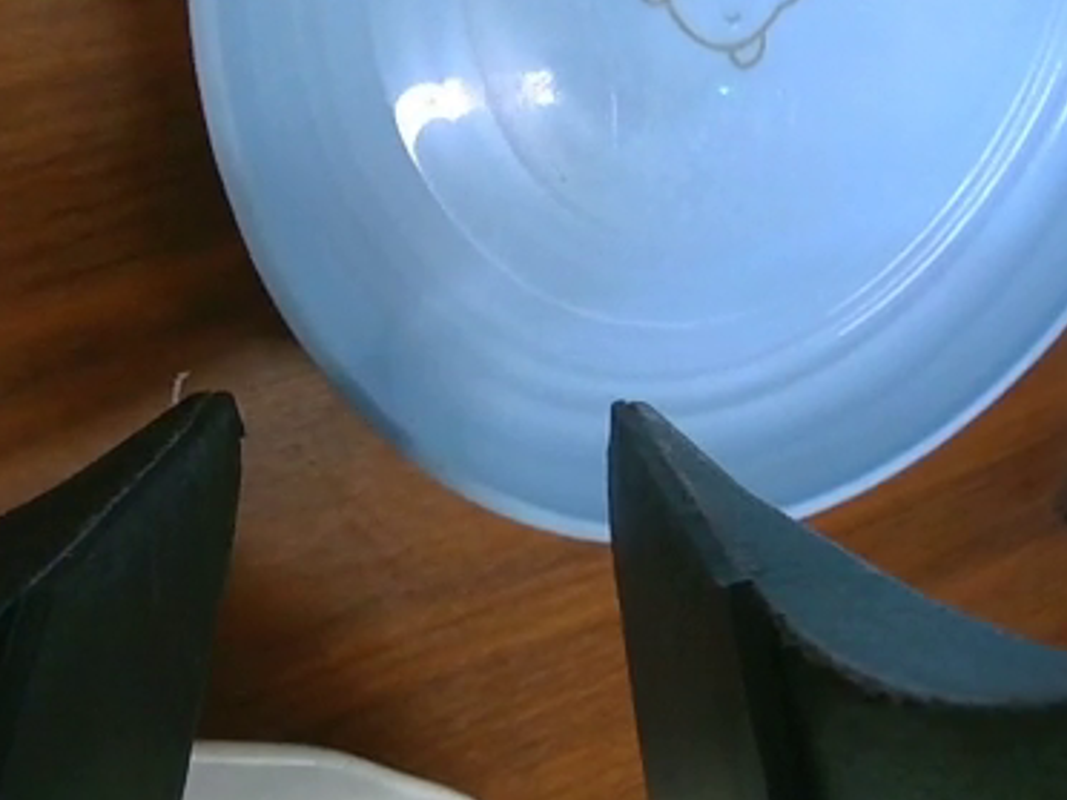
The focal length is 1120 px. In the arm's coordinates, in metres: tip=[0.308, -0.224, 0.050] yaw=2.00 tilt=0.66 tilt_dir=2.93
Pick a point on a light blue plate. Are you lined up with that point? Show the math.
Light blue plate: at (752, 4)
Spot straight below the gripper: (380, 380)
Offset right in the picture ≈ 0.073 m
Offset up in the picture ≈ 0.049 m
Picture right, in the arm's axes = (cos(yaw), sin(yaw)) = (cos(2.00), sin(2.00)) = (-0.416, 0.909)
Picture up, in the arm's axes = (-sin(yaw), cos(yaw)) = (-0.909, -0.416)
Move = offset right * picture right + offset up * picture up = 0.073 * (-0.416, 0.909) + 0.049 * (-0.909, -0.416) = (-0.075, 0.046) m
Goal = tip + move = (0.308, -0.224) + (-0.075, 0.046) = (0.233, -0.178) m
Distance to move = sqrt((-0.075)^2 + 0.046^2) = 0.088 m
Lined up (within 0.02 m)? 0.088 >= 0.02, so no
